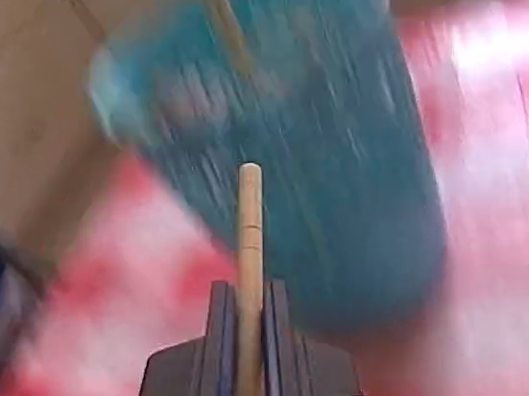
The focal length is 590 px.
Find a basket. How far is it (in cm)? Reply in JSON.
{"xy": [295, 128], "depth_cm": 20.2}
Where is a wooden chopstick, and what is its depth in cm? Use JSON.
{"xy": [249, 224], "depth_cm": 14.5}
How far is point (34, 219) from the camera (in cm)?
138.2
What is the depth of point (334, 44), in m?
0.194
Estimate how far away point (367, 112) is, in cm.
21.3
